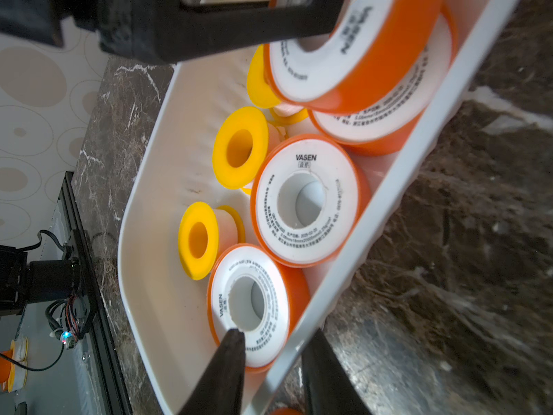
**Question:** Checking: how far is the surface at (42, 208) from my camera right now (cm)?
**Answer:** 59.4 cm

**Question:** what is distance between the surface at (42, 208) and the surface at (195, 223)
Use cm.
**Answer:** 67.6 cm

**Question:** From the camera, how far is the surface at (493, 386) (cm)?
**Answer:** 10.0 cm

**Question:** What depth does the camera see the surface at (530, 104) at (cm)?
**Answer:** 10.3 cm

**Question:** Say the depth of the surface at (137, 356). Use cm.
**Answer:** 27.4 cm

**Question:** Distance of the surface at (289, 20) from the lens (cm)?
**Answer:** 8.7 cm

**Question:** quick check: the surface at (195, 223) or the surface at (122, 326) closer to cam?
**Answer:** the surface at (195, 223)

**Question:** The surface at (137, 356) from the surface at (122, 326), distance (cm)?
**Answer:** 5.4 cm

